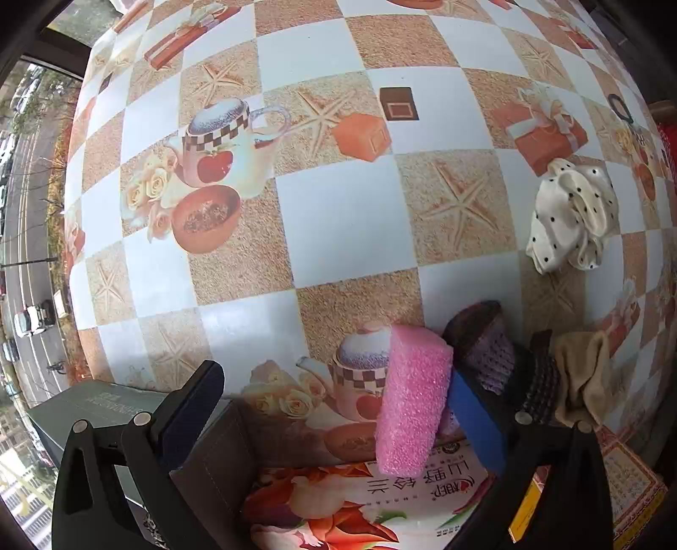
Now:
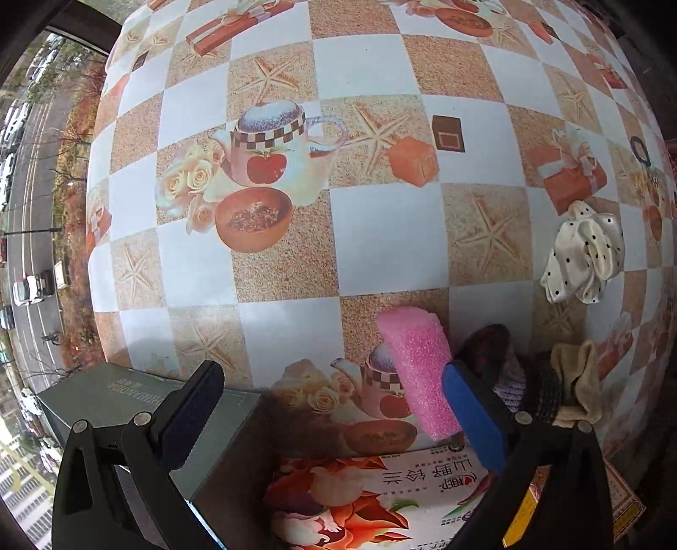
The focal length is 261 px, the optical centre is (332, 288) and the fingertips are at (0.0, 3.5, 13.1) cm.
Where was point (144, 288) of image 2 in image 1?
[116, 301]
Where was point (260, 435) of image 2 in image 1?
[237, 443]
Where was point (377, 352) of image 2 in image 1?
[344, 348]
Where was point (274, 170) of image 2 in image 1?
[222, 167]
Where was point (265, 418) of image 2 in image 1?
[239, 425]
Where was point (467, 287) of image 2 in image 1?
[439, 265]
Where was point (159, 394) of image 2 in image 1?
[140, 406]
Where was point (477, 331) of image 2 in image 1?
[458, 313]
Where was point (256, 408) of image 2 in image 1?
[226, 416]
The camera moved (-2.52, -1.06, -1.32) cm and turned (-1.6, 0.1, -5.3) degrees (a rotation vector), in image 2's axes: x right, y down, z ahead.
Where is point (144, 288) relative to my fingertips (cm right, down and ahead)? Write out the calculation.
Same point in image 1: (116, 301)
Lens distortion: too large to triangulate
Depth: about 17.7 cm
Right of the camera: about -15.7 cm
Down from the camera: about -0.1 cm
Offset = (right, down, depth) - fingertips = (-15.7, -0.1, 17.7) - (0.0, 3.5, 13.1) = (-15.7, -3.6, 4.6) cm
Between the fingers? no
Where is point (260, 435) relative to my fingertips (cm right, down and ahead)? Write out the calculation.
Same point in image 1: (237, 443)
Lens distortion: too large to triangulate
Depth: about 15.3 cm
Right of the camera: about -4.9 cm
Down from the camera: about 10.0 cm
Offset = (right, down, depth) - fingertips = (-4.9, 10.0, 15.3) - (0.0, 3.5, 13.1) = (-4.9, 6.5, 2.2) cm
Between the fingers? no
